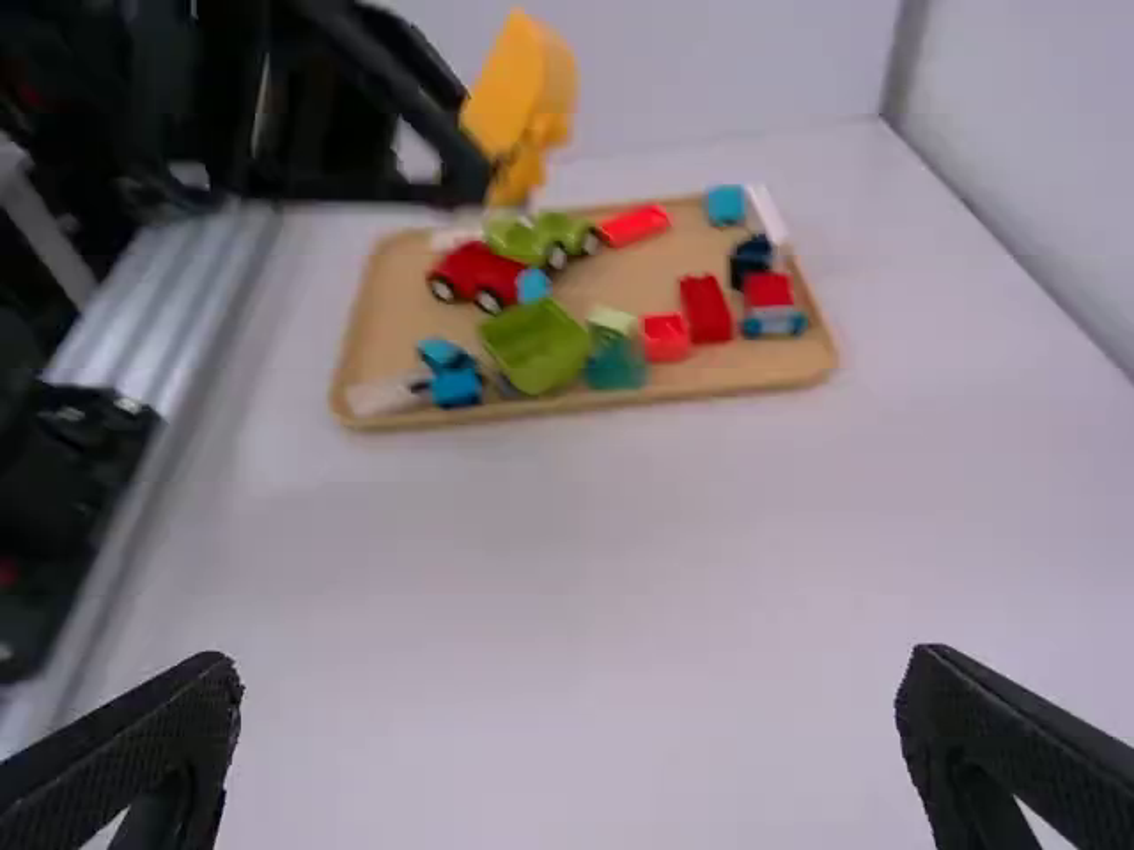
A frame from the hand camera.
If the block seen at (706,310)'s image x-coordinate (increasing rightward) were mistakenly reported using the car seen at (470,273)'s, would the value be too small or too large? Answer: too small
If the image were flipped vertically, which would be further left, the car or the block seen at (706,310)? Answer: the car
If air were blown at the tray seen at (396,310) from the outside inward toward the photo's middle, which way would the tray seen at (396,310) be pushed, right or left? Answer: right
